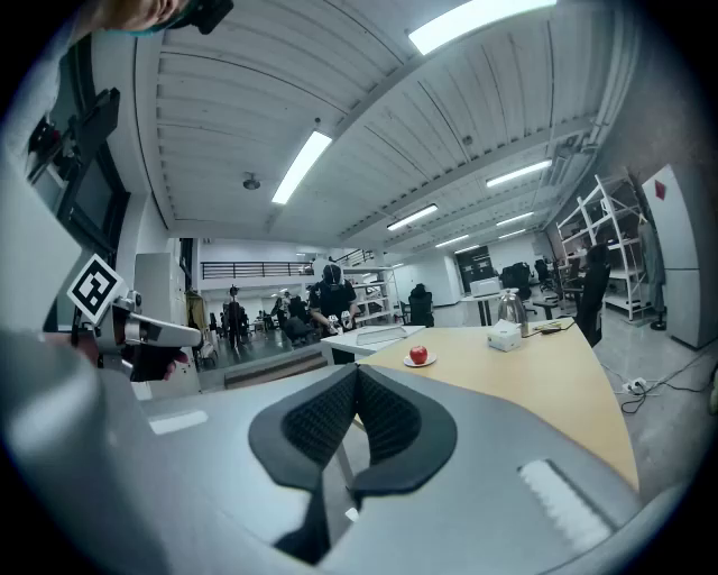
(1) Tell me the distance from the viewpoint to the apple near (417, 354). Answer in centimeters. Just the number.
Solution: 66.1
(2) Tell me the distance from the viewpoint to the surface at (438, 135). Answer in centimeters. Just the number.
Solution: 163.7
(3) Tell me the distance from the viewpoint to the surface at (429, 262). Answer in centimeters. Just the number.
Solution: 545.7
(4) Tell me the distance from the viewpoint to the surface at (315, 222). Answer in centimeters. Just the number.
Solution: 355.6
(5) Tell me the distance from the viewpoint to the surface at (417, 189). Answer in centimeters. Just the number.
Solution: 282.3
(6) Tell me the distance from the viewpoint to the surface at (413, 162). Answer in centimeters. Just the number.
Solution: 214.2
